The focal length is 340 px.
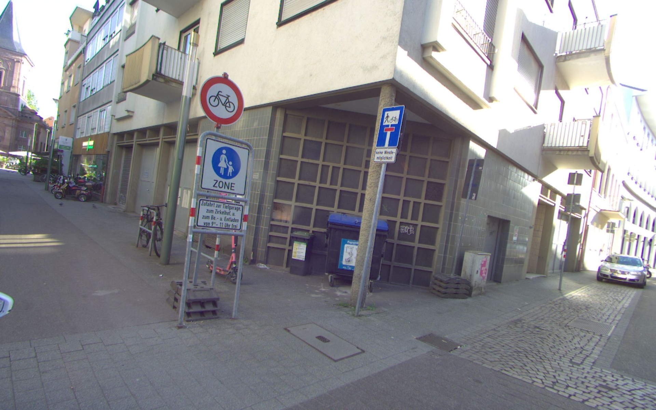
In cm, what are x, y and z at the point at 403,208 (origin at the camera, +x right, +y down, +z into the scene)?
(174, -13, 791)

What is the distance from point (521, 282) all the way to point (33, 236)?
1415 centimetres

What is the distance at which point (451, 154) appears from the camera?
25.7 feet

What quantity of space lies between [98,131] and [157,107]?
10.8 m

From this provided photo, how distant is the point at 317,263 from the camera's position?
312 inches

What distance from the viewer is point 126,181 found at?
17.6m

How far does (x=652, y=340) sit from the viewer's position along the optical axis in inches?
247

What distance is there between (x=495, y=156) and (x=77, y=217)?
13954mm

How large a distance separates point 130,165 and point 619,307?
62.4 ft

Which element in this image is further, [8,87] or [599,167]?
[8,87]

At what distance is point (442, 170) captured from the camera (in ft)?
26.1

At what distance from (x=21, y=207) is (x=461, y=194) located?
1575cm

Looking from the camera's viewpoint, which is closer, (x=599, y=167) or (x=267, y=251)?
(x=267, y=251)

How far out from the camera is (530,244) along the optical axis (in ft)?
40.2

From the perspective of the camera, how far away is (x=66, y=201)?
17238mm

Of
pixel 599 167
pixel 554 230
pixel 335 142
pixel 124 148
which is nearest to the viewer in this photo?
pixel 335 142

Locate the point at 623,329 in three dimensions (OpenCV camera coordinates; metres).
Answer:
(6.07, 2.30, 6.97)

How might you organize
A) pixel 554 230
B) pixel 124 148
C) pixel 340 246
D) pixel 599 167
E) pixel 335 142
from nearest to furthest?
pixel 340 246, pixel 335 142, pixel 599 167, pixel 554 230, pixel 124 148

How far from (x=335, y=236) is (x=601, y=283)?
1576 centimetres

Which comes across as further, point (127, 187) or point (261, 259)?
point (127, 187)

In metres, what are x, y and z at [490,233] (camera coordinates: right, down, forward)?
(4.92, 0.56, 10.30)

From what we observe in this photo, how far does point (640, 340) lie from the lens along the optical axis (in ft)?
20.3

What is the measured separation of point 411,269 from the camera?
795 centimetres
